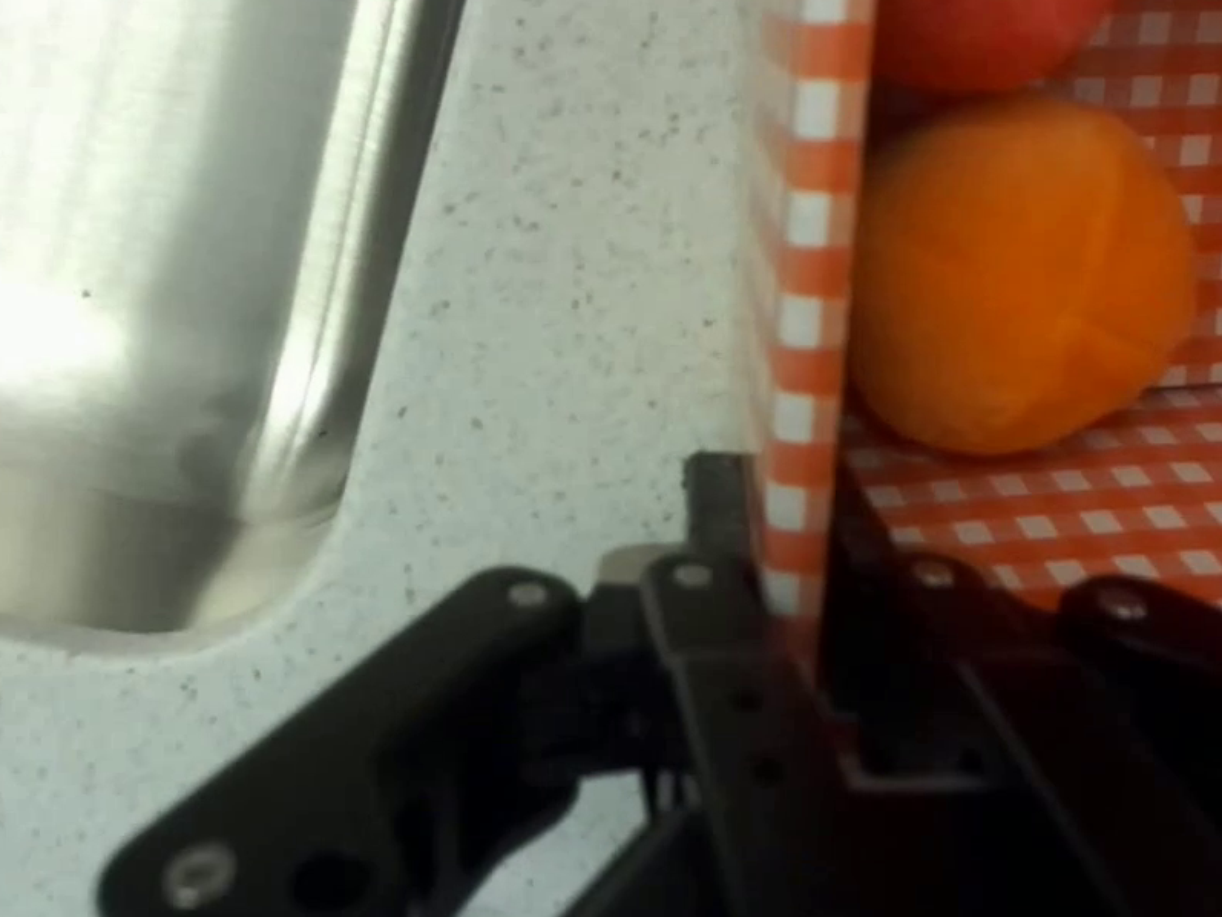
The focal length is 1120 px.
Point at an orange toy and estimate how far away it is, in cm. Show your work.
Position in the image: (1021, 238)
Opposite edges: (1013, 452), (1036, 98)
Size in pixels = √((1036 - 1013)² + (452 - 98)²) = 355 px
Physical size ≈ 5.8 cm
Distance = focal length × physical size / size in pixels = 1120 × 5.8 / 355 = 18.3 cm
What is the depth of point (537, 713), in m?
0.115
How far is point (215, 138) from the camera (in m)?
0.345
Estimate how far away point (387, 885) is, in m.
0.086
